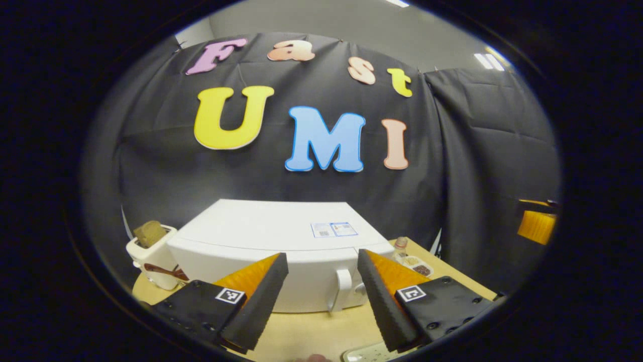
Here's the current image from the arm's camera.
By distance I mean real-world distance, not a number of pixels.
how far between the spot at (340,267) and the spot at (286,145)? 55.7cm
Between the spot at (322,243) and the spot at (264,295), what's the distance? 20.5cm
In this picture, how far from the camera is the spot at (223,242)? 22.9cm
